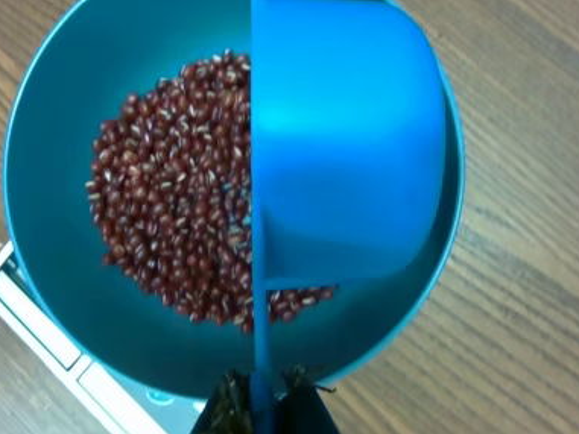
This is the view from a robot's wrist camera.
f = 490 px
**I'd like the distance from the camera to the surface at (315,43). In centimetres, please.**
11.9 centimetres

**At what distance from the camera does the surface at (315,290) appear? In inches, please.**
8.9 inches

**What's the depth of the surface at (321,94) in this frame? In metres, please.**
0.116 metres

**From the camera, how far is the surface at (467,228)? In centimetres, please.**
26.9 centimetres

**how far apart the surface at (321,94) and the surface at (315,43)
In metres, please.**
0.014 metres

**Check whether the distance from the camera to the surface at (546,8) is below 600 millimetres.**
Yes

